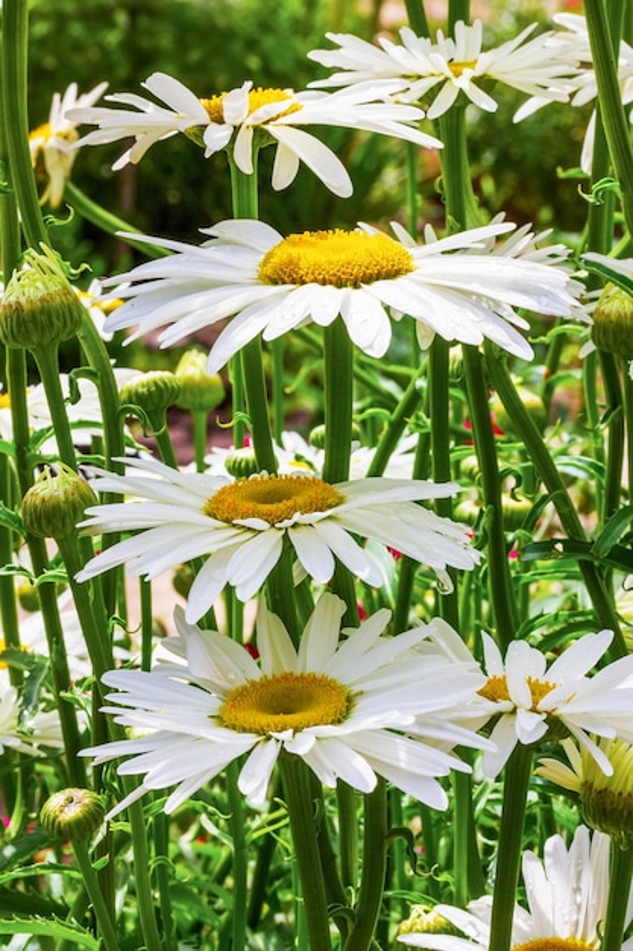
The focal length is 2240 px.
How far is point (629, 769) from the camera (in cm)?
41.4
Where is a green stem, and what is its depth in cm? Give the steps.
Location: (489, 496)
Edges: (471, 347), (507, 641)
Size in pixels = sqrt((507 - 471)^2 + (641 - 347)^2) = 296 px
Real size ≈ 6.8 cm
Distance = focal length * real size / size in pixels = 2240 * 6.8 / 296 = 51.5 cm
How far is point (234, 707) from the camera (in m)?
0.405
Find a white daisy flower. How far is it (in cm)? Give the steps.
Location: (340, 289)
Edges: (103, 284), (573, 284)
Size in pixels = 573 - 103 = 470 px
Real size ≈ 8.9 cm
Distance = focal length * real size / size in pixels = 2240 * 8.9 / 470 = 42.4 cm
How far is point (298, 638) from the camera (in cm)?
43.5
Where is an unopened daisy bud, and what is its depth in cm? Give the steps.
Location: (56, 503)
Edges: (31, 533), (81, 476)
Size in pixels = sqrt((81 - 31)^2 + (533 - 476)^2) = 76 px
Real size ≈ 1.5 cm
Distance = focal length * real size / size in pixels = 2240 * 1.5 / 76 = 44.2 cm
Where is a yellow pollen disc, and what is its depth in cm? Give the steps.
Location: (334, 259)
Edges: (260, 263), (412, 257)
Size in pixels = sqrt((412 - 260)^2 + (263 - 257)^2) = 152 px
Real size ≈ 2.9 cm
Distance = focal length * real size / size in pixels = 2240 * 2.9 / 152 = 42.7 cm
